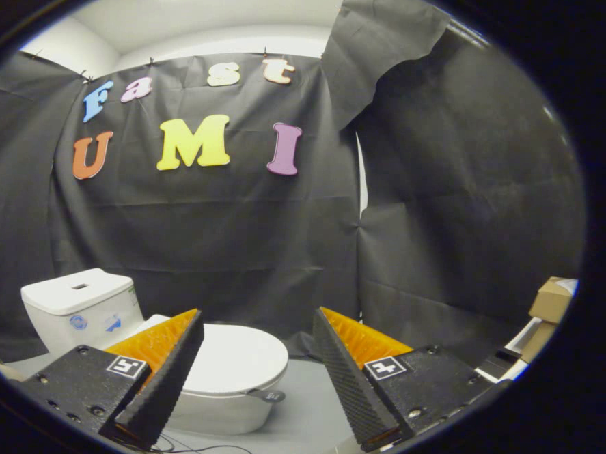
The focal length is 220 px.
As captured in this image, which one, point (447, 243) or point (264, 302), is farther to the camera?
point (264, 302)

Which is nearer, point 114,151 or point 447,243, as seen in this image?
point 447,243

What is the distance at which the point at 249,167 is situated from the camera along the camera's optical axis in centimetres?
99.6

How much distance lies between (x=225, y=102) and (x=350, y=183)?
0.808 metres

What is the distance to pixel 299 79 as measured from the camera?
0.999m

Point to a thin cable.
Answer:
(210, 450)

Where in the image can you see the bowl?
[224, 414]

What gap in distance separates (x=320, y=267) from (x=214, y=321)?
0.658 meters

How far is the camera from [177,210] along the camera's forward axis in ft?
3.064

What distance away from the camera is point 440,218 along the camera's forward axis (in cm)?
58.3

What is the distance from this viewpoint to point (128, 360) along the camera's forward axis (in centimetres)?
5.4

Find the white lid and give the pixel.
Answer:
(238, 366)

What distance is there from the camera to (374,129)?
799mm

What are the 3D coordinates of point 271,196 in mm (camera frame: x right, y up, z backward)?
(-147, 165, -1035)

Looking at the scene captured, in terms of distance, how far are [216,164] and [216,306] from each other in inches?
32.71

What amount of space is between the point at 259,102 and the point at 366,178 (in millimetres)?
703

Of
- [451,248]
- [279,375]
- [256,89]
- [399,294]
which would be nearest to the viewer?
[279,375]

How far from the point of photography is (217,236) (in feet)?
3.249

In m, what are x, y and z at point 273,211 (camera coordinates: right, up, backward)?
(-0.139, 0.086, -1.044)

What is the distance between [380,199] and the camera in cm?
85.7
